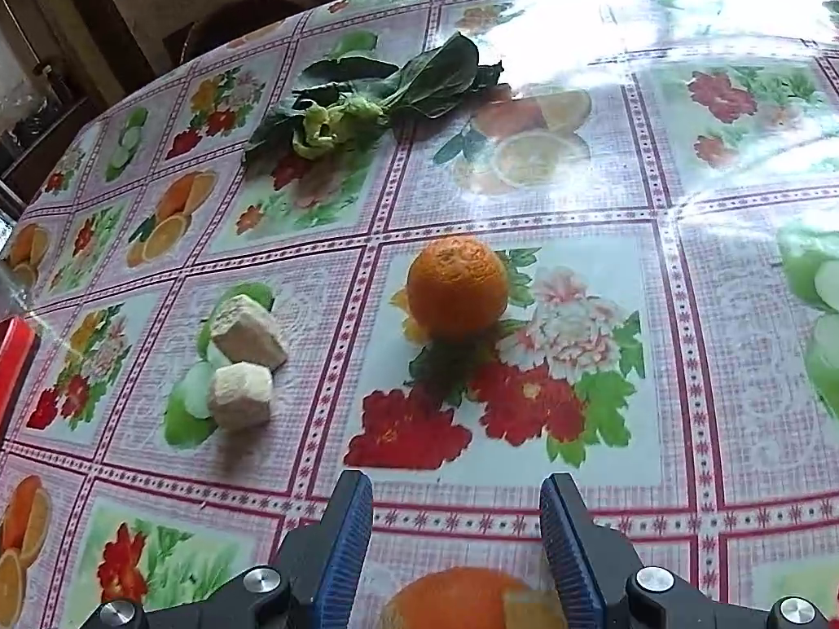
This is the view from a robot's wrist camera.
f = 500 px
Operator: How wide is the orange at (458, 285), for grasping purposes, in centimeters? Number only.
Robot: 3.3
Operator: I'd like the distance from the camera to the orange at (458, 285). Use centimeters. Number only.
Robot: 15.7
